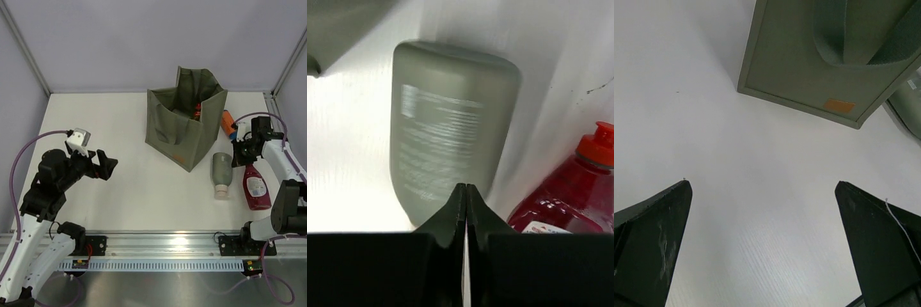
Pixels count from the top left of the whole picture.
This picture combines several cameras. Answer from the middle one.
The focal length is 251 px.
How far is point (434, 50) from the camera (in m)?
0.16
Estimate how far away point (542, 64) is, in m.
0.19
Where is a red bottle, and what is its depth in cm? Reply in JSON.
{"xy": [574, 202], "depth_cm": 18.2}
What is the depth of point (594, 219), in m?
0.18
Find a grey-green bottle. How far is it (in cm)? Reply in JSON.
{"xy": [446, 121], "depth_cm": 16.3}
